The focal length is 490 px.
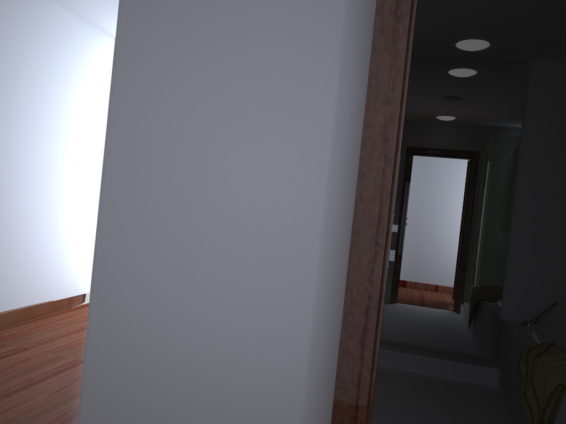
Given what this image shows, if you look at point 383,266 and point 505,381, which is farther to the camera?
point 505,381

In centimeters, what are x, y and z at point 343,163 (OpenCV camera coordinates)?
(15, -12, 123)

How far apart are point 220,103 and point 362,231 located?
0.51 meters

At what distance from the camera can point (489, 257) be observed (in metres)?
3.59

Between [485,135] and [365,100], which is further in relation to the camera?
[485,135]

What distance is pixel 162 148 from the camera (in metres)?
1.36

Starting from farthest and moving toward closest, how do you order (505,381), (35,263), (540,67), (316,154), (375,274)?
(35,263) → (540,67) → (505,381) → (316,154) → (375,274)

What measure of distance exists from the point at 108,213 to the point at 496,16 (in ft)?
8.24

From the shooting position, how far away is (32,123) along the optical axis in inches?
145

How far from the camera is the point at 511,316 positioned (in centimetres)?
357

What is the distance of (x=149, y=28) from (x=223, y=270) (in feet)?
2.31

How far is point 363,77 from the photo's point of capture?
1.22m

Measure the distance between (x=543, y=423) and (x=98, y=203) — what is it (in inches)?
152

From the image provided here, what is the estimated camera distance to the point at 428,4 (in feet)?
9.08

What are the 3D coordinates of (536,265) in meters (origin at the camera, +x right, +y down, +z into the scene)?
(1.83, 0.39, 3.53)

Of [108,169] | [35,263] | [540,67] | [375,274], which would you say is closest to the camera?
[375,274]

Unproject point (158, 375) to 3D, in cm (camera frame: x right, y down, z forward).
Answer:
(-34, 45, 135)

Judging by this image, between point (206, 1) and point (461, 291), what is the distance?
118 inches

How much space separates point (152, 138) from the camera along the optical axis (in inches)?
53.7

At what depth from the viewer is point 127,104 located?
54.5 inches

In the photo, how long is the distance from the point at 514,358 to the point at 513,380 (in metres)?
0.14

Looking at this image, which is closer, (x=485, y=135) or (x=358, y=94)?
(x=358, y=94)

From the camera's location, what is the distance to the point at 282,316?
4.16ft
